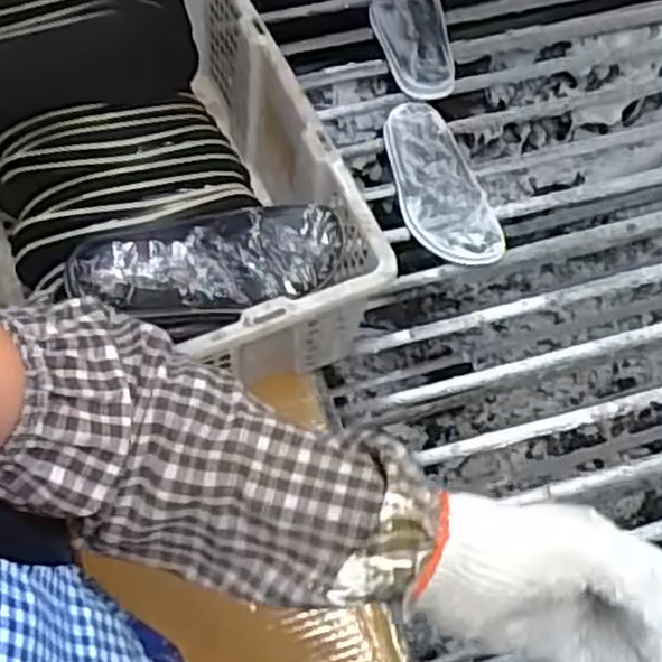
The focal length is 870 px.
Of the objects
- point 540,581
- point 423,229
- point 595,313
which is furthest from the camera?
point 595,313

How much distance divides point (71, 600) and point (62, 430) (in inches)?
3.09

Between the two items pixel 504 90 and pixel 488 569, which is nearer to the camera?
pixel 488 569

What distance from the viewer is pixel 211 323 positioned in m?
0.683

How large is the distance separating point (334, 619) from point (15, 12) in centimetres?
65.5

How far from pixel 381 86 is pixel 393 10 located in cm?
10.6

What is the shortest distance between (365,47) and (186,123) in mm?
347

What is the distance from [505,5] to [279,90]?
0.538 metres

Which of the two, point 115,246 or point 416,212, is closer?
point 115,246

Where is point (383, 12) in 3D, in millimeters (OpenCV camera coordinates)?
(70, -424, 1152)

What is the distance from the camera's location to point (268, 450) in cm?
47.4

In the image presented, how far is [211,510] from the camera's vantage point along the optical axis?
18.71 inches

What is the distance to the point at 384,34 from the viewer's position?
1126 mm

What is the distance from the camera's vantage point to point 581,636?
50.1 cm

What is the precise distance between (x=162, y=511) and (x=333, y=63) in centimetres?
82.1

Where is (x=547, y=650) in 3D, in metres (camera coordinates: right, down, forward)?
(0.120, 0.178, 0.493)

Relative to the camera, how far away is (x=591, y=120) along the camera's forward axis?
1.300 m

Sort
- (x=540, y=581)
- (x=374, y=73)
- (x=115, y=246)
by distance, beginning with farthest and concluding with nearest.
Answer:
1. (x=374, y=73)
2. (x=115, y=246)
3. (x=540, y=581)

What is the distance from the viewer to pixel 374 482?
47.0cm

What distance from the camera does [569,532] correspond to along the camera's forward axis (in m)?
0.444

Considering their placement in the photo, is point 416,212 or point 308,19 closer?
point 416,212

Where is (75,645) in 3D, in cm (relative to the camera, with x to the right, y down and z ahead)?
(-11.4, 14.1, 39.0)

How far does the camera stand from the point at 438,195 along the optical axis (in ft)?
3.247
